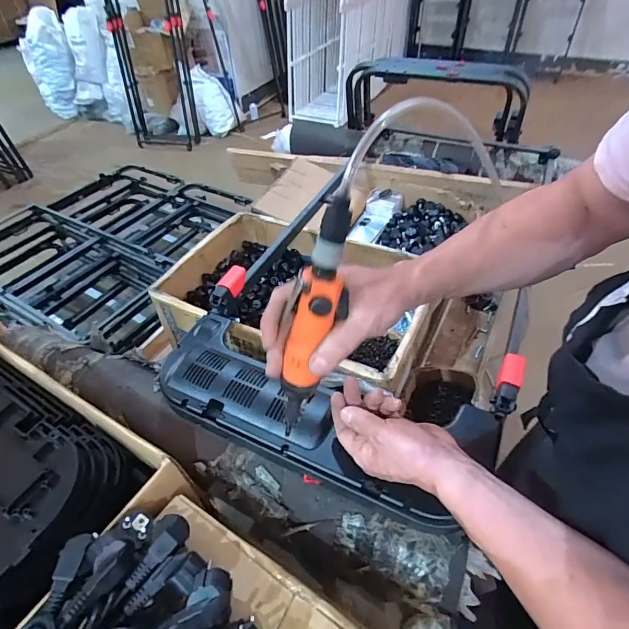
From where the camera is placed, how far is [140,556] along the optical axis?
0.39 metres

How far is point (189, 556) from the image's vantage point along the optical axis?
37.9 cm

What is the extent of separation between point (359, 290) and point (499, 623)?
1011mm

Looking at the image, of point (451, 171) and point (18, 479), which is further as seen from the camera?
point (451, 171)

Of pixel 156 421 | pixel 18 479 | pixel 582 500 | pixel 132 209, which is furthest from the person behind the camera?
pixel 132 209

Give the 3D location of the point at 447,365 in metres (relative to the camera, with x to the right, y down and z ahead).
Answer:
(0.304, 0.118, 0.928)

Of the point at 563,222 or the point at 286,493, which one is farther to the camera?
the point at 286,493

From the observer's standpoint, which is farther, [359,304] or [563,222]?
[563,222]

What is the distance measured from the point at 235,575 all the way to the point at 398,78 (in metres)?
1.21

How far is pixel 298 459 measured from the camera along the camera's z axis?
50.8 centimetres

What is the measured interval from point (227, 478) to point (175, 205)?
191.5 cm

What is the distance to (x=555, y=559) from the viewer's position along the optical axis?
0.34 meters

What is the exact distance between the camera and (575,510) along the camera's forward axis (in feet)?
1.31

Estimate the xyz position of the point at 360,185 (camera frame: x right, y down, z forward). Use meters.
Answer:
(0.131, -0.369, 1.164)

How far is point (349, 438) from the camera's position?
18.99 inches

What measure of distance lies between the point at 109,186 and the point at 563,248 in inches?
97.22

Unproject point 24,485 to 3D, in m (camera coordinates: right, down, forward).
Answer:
(-0.311, 0.184, 0.436)

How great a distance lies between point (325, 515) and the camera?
50.7 cm

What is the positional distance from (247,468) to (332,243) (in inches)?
14.27

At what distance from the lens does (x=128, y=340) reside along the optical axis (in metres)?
1.50

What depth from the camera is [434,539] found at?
0.47 metres

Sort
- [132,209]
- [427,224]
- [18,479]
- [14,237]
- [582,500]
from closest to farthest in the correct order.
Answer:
[582,500] < [18,479] < [427,224] < [14,237] < [132,209]

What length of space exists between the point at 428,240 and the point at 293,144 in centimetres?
55.5
